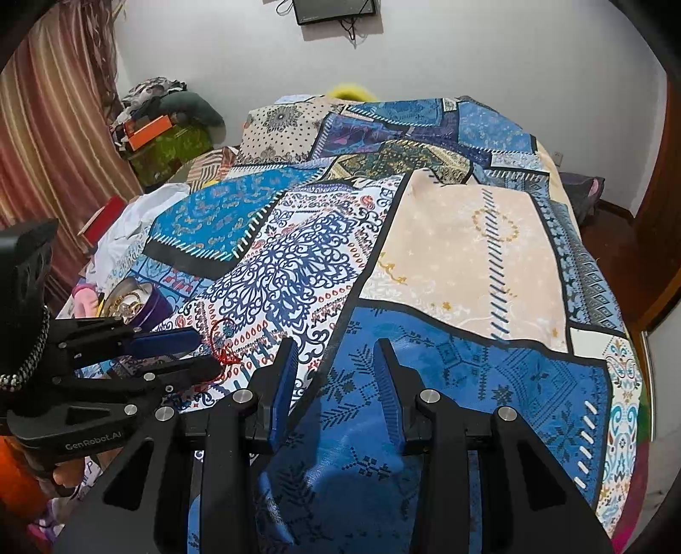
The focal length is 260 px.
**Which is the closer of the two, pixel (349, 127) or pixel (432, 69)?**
pixel (349, 127)

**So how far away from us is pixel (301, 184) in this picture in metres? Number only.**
0.388

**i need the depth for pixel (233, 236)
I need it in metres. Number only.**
0.305

